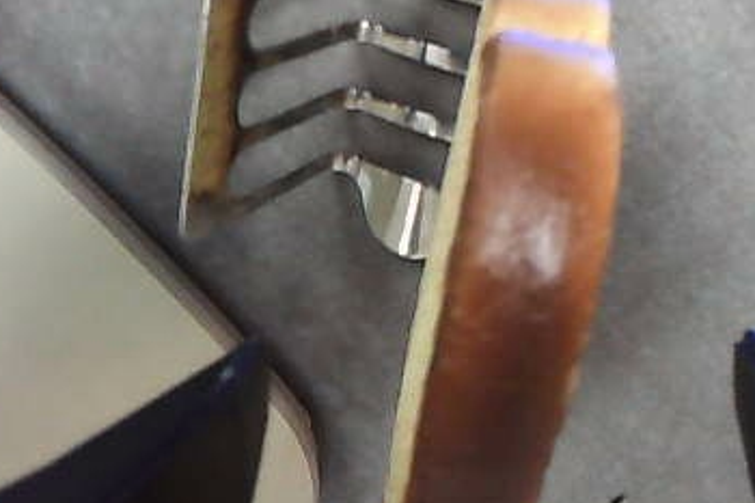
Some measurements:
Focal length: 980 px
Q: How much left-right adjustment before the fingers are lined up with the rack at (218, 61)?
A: Left: 62 mm.
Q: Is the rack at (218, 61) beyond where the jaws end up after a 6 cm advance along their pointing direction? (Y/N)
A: Y.
